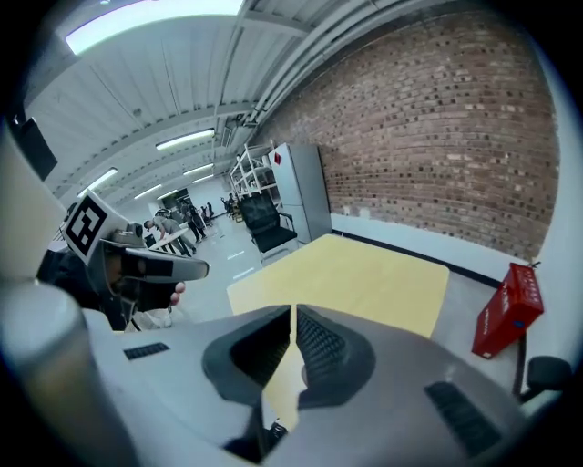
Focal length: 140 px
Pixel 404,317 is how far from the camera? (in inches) 9.8
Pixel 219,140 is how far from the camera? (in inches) 120.9
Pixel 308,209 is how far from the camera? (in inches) 74.1
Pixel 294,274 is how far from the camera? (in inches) 20.5
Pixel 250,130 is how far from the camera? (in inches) 113.1
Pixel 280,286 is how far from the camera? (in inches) 18.7
